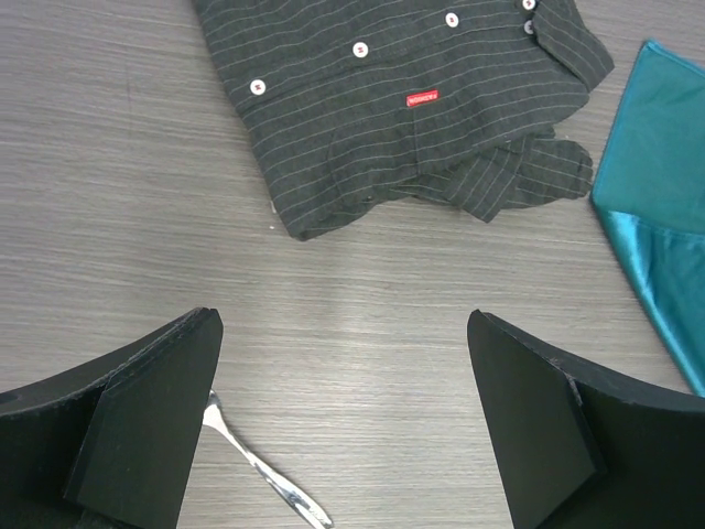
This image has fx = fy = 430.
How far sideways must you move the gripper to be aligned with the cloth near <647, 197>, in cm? Right by 30.0 centimetres
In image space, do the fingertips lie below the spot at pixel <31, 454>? No
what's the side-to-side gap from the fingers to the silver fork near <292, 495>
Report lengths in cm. Left by 4.6 centimetres
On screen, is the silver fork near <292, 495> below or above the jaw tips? Below
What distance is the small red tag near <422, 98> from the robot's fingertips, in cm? 24.1 centimetres
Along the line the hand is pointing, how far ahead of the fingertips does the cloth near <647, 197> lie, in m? 0.244 metres
